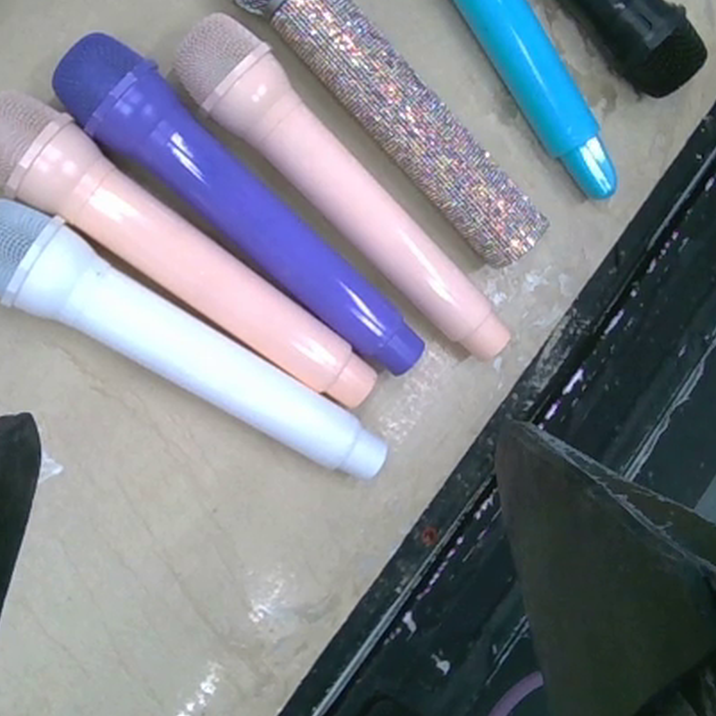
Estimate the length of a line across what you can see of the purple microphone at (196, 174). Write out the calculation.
Actual size ~ 23.1 cm
Edges: (70, 48), (396, 374)
Size in pixels = sqrt((396 - 70)**2 + (374 - 48)**2) = 461 px
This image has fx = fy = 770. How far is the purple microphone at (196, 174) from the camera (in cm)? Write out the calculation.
Distance from the camera = focal length * actual size / size in pixels = 770 * 23.1 / 461 = 38.6 cm
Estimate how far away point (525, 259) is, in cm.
45.8
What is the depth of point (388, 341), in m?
0.41
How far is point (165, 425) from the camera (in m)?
0.40
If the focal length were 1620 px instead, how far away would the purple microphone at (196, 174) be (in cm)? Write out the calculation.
Distance from the camera = focal length * actual size / size in pixels = 1620 * 23.1 / 461 = 81.2 cm
